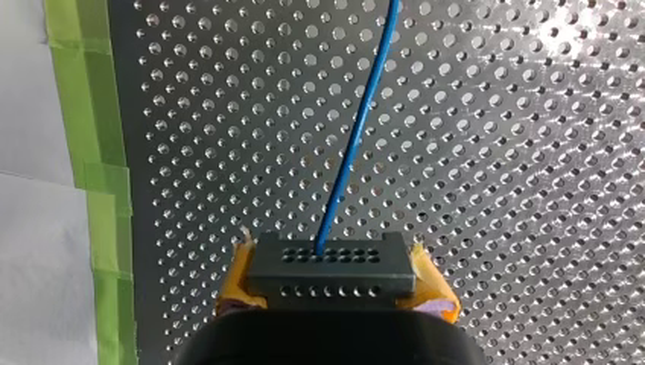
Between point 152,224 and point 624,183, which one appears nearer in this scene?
point 624,183

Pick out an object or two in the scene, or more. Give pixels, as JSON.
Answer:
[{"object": "connector", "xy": [335, 286]}]

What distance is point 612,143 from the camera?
0.348 metres

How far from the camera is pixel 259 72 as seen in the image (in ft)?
1.153

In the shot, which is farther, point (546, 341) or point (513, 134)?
point (546, 341)

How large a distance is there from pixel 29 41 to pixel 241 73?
169mm

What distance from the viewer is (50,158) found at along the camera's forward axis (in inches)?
15.62

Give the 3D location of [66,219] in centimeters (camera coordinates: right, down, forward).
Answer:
(-23.6, 2.2, 42.0)

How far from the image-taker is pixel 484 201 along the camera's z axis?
37.5 cm

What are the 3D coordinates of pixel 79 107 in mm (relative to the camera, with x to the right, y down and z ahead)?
(-200, -72, 375)

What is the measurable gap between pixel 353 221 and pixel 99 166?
223 mm

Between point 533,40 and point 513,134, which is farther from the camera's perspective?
point 513,134

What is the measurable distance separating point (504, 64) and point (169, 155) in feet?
0.893

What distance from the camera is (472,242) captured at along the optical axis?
0.389 metres

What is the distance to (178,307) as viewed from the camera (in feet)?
1.460

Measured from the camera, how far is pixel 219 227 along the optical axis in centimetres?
40.6

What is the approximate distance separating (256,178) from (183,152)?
0.210ft

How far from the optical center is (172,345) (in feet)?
1.523
